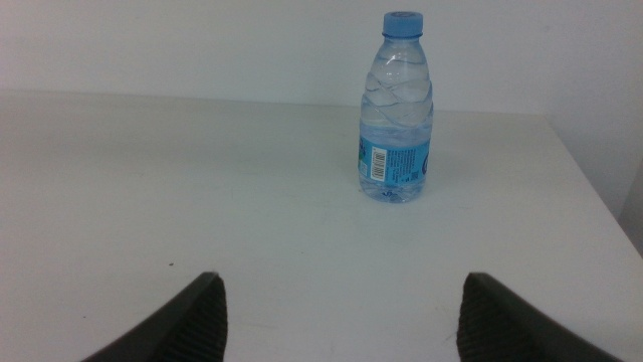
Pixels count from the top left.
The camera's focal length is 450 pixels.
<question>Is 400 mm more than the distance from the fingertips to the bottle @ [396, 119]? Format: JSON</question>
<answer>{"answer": true}</answer>
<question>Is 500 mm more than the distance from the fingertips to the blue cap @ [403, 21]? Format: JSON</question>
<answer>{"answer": true}</answer>
